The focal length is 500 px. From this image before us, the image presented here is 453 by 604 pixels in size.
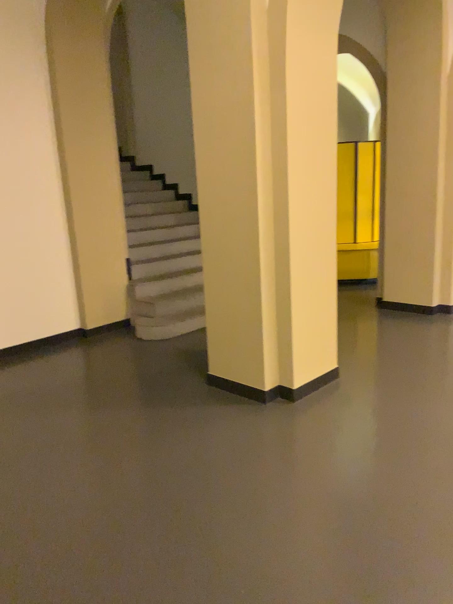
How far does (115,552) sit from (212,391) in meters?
1.62

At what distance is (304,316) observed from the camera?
11.0 ft

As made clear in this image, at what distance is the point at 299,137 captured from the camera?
313 cm

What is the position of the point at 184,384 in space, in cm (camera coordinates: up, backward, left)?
(-66, -371, 31)

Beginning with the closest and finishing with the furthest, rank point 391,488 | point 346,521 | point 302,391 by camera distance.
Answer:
point 346,521
point 391,488
point 302,391

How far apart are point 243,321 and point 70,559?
1757 mm

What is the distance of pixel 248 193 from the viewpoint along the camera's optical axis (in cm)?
312

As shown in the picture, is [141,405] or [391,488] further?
[141,405]

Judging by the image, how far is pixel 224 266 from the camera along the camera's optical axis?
3.32 m

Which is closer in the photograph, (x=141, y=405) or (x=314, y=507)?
(x=314, y=507)

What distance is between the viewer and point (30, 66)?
4504 mm

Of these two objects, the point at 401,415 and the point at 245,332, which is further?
the point at 245,332

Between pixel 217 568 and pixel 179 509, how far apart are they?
396 millimetres

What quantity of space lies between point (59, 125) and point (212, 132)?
225 cm

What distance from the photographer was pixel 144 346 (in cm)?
468

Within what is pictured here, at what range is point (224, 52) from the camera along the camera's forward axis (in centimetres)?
300

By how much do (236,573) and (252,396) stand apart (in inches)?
62.2

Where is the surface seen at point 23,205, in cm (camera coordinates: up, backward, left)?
(83, -461, 185)

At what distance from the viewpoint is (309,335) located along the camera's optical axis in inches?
135

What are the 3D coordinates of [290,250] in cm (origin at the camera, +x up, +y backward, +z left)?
(29, -321, -41)

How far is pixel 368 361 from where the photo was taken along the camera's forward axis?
3.99m

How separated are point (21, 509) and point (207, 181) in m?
2.15

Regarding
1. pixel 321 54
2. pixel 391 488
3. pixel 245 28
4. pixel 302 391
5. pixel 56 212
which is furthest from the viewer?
pixel 56 212
